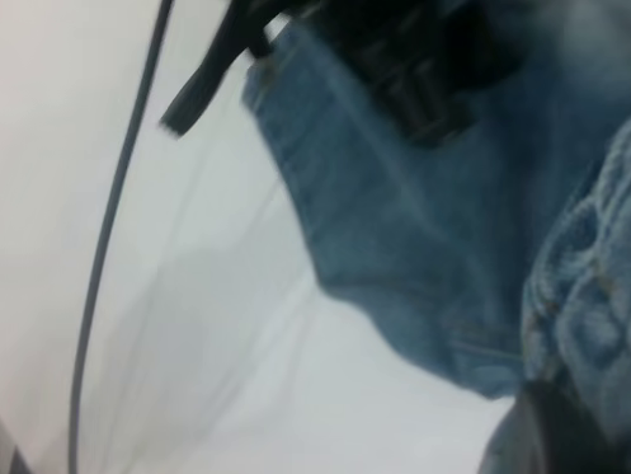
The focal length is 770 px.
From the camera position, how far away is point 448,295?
13.00 inches

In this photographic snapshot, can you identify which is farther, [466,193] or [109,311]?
[109,311]

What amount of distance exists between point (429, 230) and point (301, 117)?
11.4 centimetres

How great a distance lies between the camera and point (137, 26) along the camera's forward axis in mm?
545

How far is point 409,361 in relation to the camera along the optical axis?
0.34 meters

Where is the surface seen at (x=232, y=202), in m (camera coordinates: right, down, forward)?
(-0.049, -0.020, 0.457)

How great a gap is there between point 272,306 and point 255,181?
0.07 meters

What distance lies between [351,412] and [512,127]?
15.4cm

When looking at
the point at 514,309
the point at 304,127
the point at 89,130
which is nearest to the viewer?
the point at 514,309

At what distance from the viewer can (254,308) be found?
43.4 cm

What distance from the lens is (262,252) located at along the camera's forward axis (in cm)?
43.5

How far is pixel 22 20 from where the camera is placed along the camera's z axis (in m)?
0.66

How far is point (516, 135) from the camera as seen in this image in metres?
0.33

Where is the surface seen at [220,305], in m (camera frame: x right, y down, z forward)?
(-0.056, 0.040, 0.453)

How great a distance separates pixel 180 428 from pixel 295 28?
24.2 centimetres

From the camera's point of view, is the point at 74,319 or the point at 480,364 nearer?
the point at 480,364

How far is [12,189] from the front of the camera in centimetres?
64.2

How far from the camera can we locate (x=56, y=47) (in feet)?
2.03

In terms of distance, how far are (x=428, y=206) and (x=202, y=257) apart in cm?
17.4

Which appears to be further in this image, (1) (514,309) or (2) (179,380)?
(2) (179,380)

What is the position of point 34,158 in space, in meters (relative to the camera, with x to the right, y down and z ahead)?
(-0.225, -0.063, 0.623)

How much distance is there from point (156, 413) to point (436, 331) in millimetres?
221

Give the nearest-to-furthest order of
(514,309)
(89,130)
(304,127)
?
(514,309), (304,127), (89,130)
